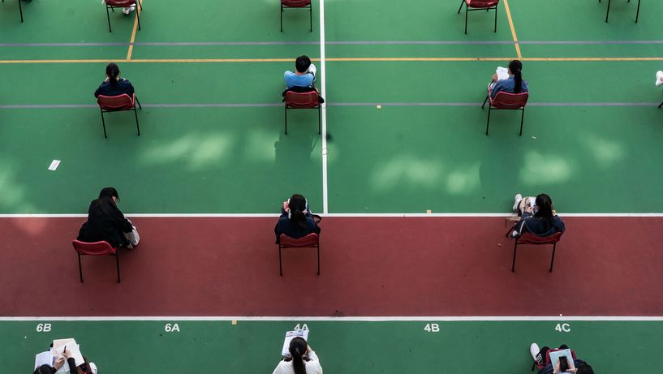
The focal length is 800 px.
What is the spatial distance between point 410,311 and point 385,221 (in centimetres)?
170

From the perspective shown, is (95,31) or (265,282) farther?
(95,31)

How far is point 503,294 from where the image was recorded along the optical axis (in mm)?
11545

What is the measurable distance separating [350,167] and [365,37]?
3.52m

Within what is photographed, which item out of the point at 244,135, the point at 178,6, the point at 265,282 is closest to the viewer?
the point at 265,282

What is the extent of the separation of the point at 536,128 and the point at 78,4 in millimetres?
9472

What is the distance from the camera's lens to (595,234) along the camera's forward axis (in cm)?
1233

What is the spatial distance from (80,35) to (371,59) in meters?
5.73

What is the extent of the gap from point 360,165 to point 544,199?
3402 mm

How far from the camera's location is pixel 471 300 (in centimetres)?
1146

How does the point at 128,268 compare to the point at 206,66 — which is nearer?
the point at 128,268

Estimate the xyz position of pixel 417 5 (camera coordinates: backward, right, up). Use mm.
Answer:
(-16372, 1751, 3706)

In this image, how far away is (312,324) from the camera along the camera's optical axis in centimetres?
1114

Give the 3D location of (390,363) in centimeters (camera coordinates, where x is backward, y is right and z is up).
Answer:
(-1074, 79, -235)

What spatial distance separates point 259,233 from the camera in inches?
483

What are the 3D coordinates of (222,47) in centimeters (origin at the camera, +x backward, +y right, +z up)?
(-1543, -210, 270)

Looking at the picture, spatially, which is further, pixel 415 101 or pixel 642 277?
pixel 415 101

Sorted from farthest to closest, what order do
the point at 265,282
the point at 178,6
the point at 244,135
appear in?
1. the point at 178,6
2. the point at 244,135
3. the point at 265,282

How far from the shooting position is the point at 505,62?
1516 centimetres

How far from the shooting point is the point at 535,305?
449 inches

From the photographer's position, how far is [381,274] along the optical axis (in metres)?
11.7

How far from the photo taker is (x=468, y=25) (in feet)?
52.2

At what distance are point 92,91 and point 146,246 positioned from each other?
3942mm
